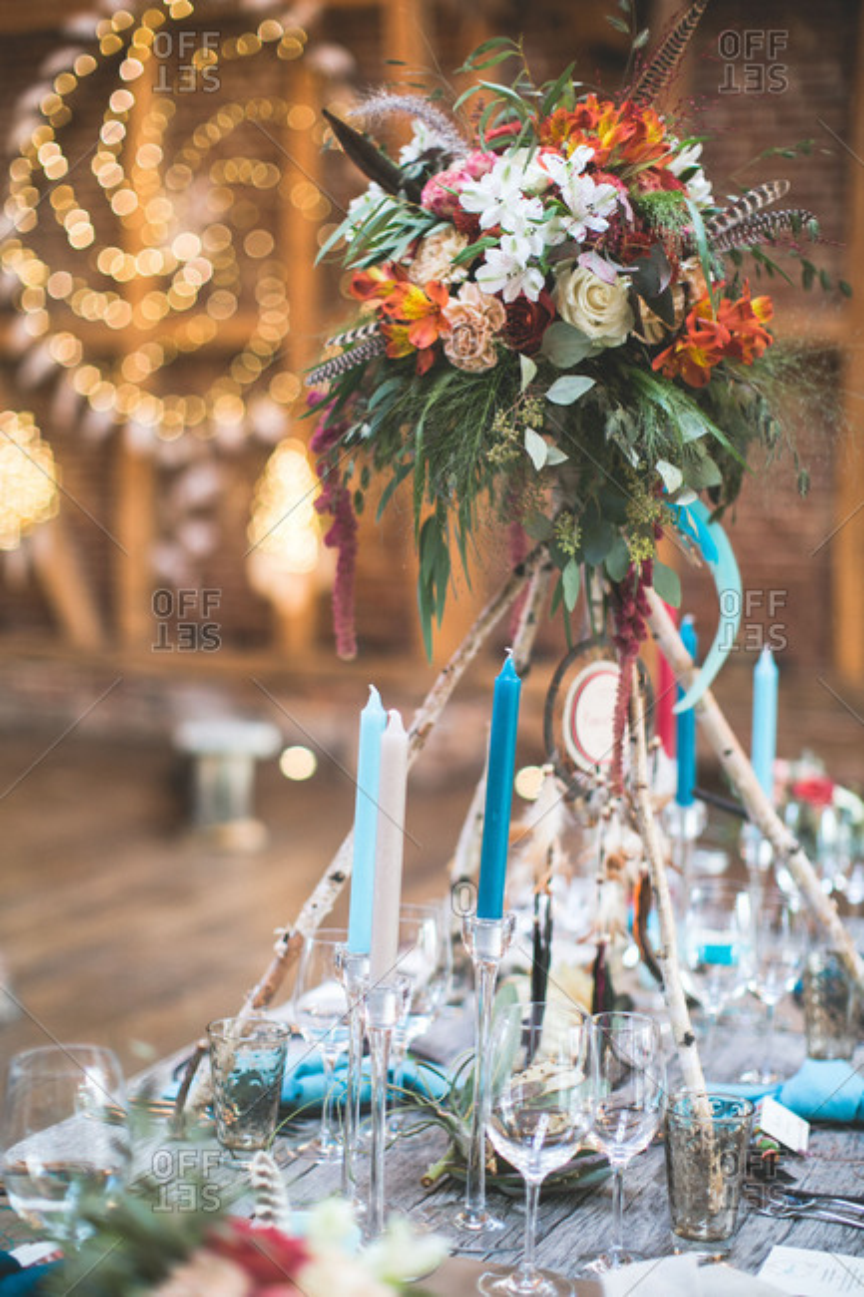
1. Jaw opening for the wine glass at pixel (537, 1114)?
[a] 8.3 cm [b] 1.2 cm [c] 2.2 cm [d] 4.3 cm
[a]
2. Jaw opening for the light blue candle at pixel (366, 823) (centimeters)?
1.9 cm
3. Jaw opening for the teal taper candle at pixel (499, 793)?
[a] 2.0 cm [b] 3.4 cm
[a]
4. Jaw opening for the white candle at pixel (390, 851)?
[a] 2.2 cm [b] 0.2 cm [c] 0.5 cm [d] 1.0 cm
[a]
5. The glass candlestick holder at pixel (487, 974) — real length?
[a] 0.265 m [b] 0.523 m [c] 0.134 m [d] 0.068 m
[a]
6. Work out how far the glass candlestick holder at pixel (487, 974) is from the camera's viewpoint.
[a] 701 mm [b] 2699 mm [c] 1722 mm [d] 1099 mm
[c]
